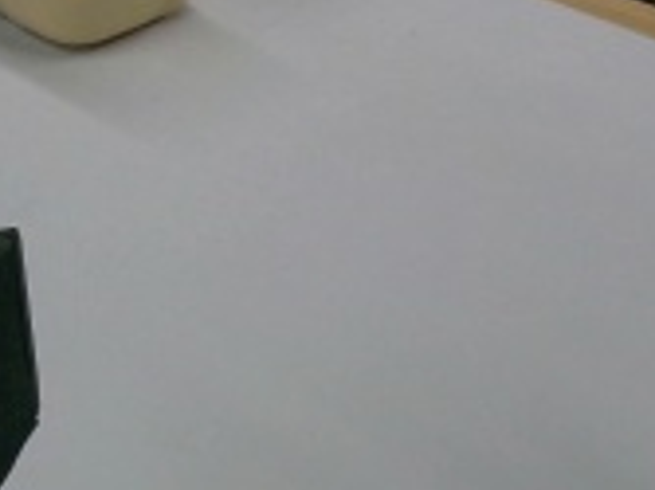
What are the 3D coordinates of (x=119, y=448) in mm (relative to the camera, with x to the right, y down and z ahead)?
(-52, 51, 215)

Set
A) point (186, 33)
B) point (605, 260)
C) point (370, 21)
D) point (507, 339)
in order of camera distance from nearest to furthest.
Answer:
1. point (507, 339)
2. point (605, 260)
3. point (186, 33)
4. point (370, 21)

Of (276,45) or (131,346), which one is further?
(276,45)

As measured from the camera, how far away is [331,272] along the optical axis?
0.895 feet

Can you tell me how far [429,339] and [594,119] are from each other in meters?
0.159

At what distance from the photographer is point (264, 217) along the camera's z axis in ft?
0.951

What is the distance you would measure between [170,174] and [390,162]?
0.269 feet

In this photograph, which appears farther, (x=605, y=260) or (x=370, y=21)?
(x=370, y=21)

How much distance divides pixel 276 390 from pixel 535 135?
173mm

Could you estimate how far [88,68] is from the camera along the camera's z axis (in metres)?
0.351

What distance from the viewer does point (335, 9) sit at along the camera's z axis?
41.7 cm

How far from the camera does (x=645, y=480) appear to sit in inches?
8.83

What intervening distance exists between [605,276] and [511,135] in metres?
0.085

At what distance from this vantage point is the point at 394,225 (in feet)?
0.962

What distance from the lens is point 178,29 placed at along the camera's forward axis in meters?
0.385

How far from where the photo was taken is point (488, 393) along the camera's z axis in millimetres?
241

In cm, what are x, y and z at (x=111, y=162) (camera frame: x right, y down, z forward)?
(-7.7, -3.0, 30.4)

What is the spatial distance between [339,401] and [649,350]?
9.9 centimetres

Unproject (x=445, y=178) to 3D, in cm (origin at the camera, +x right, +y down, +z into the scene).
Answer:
(4.4, -2.5, 31.8)

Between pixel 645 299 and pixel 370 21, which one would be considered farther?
pixel 370 21

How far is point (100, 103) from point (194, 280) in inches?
4.20

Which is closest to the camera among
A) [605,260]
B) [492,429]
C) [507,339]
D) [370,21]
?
[492,429]

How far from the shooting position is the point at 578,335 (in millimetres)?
263
